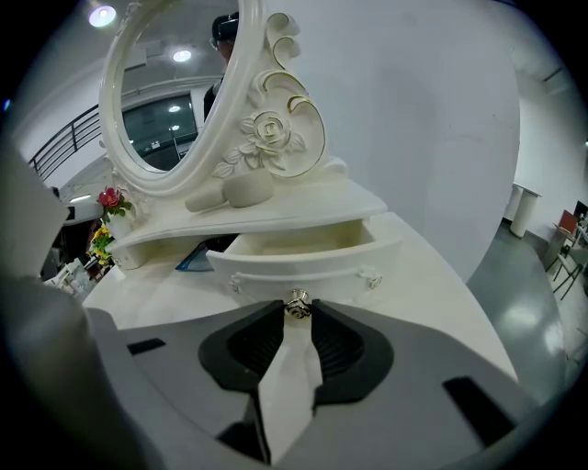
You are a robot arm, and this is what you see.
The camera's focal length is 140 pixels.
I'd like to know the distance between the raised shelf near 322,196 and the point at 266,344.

I'd say 16.5 centimeters.

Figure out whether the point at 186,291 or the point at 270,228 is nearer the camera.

the point at 270,228

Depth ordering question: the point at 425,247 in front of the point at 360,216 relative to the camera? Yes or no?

no

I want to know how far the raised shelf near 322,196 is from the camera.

The depth is 17.4 centimeters.

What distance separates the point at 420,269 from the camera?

Roughly 15.3 centimeters.

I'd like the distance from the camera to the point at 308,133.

The point at 308,133 sits about 19.3 centimeters away.

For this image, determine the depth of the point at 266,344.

That's 8.2 centimeters.

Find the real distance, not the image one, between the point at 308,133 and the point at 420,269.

Looks like 26.2 centimeters.

